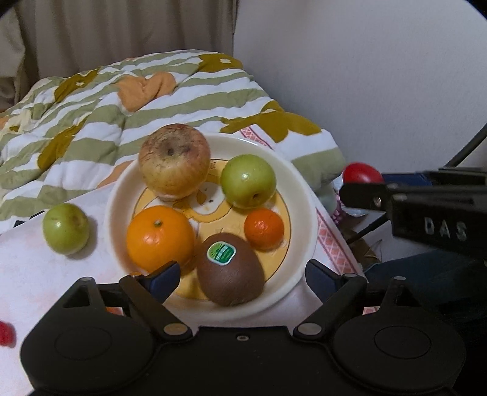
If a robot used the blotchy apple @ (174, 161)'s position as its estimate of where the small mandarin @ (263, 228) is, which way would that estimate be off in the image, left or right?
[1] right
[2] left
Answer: [2] left
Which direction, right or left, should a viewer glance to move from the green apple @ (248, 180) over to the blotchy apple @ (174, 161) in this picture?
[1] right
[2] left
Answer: [2] left
